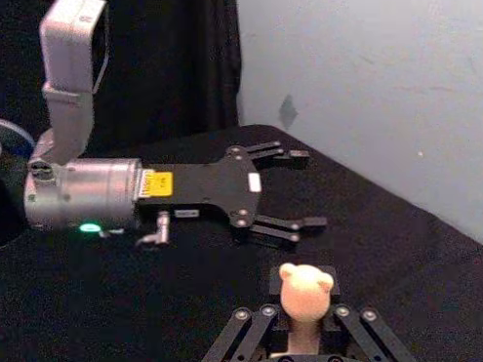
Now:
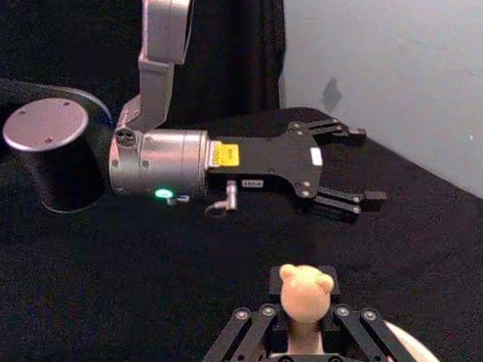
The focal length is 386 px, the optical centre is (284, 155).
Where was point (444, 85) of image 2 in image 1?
[394, 102]
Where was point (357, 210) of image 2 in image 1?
[295, 237]
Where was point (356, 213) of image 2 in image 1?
[294, 241]
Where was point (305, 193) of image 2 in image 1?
[241, 222]
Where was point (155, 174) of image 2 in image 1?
[78, 208]
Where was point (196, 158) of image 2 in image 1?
[123, 189]
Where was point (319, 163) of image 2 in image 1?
[257, 189]
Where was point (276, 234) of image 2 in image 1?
[224, 261]
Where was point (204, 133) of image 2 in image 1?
[134, 161]
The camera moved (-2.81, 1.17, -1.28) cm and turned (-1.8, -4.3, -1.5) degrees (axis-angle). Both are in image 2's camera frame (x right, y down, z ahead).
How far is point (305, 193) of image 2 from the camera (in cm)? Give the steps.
Match in image 1: (241, 222)
Lens distortion: small
Corrected for the turn = (241, 222) rotated by (1.8, 4.3, 1.5) degrees = (269, 208)
Shift in x = 269 − 305 = -36 px
Pixels from centre = 269 − 284 = -15 px
Depth = (focal length × move right − pixels from centre × move ahead) ÷ shift = (386 × (-2.81) − (-15) × (-1.28)) ÷ (-36) = (-1084.66 − 19.2) ÷ (-36) = -1103.86 ÷ (-36) = 30.7 cm
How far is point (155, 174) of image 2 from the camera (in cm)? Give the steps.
Match in image 1: (78, 208)
Lens distortion: small
Corrected for the turn = (78, 208) rotated by (1.8, 4.3, 1.5) degrees = (113, 189)
Shift in x = 113 − 155 = -42 px
Pixels from centre = 113 − 284 = -171 px
Depth = (focal length × move right − pixels from centre × move ahead) ÷ shift = (386 × (-2.81) − (-171) × (-1.28)) ÷ (-42) = (-1084.66 − 218.88) ÷ (-42) = -1303.54 ÷ (-42) = 31.0 cm
